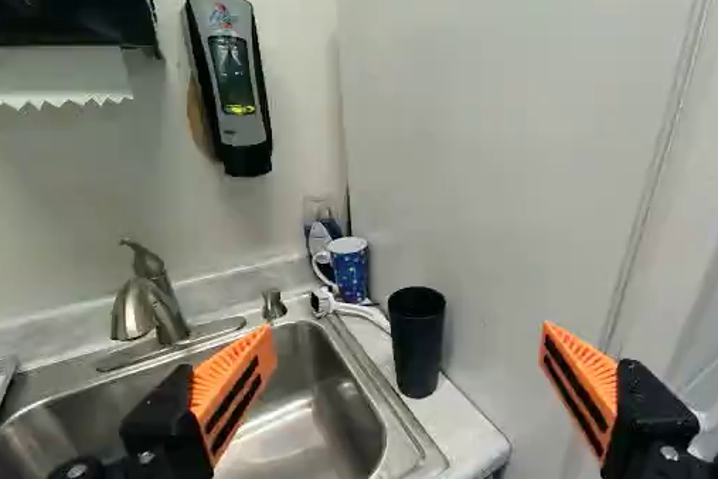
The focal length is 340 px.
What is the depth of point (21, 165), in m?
0.54
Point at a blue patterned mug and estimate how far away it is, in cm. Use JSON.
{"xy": [349, 269], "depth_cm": 74.3}
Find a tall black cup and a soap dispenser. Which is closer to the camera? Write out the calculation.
Tall black cup: pixel (418, 340), depth ≈ 48.8 cm
Soap dispenser: pixel (231, 85), depth ≈ 57.5 cm
Depths: 48.8 < 57.5
Closer to the camera: tall black cup
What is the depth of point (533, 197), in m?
0.36
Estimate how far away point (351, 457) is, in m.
0.64
